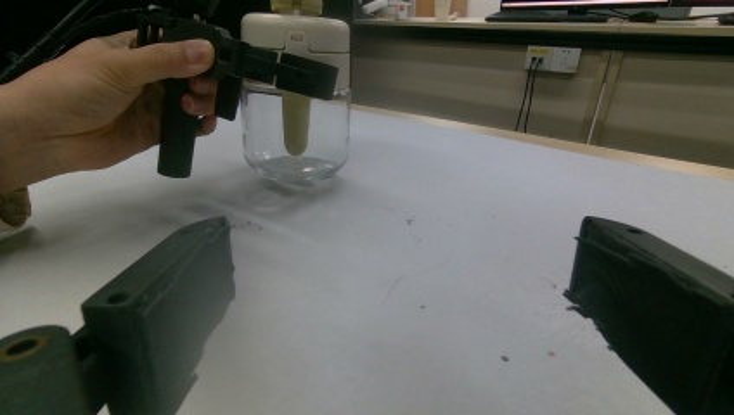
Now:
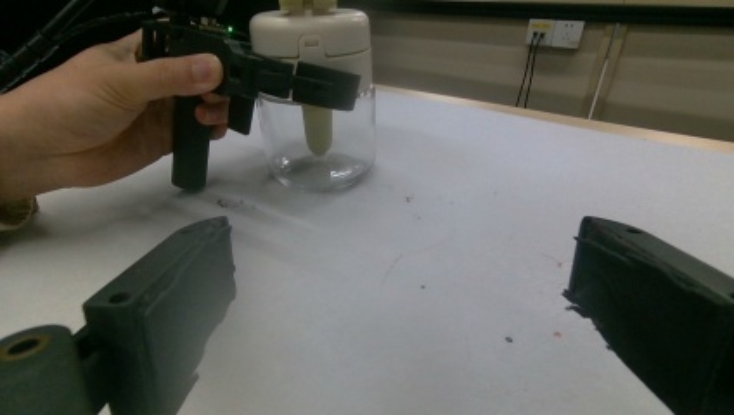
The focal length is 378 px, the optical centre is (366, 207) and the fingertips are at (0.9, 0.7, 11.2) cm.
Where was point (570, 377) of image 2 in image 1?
[563, 395]
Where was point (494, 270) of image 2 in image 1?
[491, 291]
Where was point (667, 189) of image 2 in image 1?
[661, 214]
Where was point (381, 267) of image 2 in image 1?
[382, 287]
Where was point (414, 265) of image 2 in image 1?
[414, 286]
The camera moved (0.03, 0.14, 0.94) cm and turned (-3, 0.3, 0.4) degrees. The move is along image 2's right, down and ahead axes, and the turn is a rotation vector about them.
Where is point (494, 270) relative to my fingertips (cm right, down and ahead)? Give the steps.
Same point in image 1: (491, 291)
Lens distortion: small
Corrected for the turn = (491, 291) rotated by (3, -0.3, -0.4) degrees = (488, 269)
Disparity in x = 488 - 494 = -6 px, too small to triangulate
Depth by eye ≈ 19.8 cm
Right of the camera = (x - centre x) * depth / focal length = (494 - 366) * 19.8 / 378 = 6.7 cm
Down from the camera = (y - centre y) * depth / focal length = (270 - 207) * 19.8 / 378 = 3.3 cm
From the fingertips = (right, down, depth) - fingertips = (6.7, 3.3, 19.8) - (0.9, 0.7, 11.2) = (5.8, 2.6, 8.6) cm
If I closed now, would that point be between the fingertips? no
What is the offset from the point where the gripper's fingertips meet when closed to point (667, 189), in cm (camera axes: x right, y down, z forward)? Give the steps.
Same point in image 1: (661, 214)
Lens distortion: small
Corrected for the turn = (661, 214) rotated by (3, -0.3, -0.4) degrees = (658, 192)
Disparity in x = 658 - 667 = -9 px, too small to triangulate
Depth by eye ≈ 26.7 cm
Right of the camera ≈ 21.5 cm
Down from the camera ≈ -1.3 cm
From the fingertips = (right, down, depth) - fingertips = (21.5, -1.3, 26.7) - (0.9, 0.7, 11.2) = (20.6, -2.0, 15.5) cm
If I closed now, would that point be between the fingertips? no
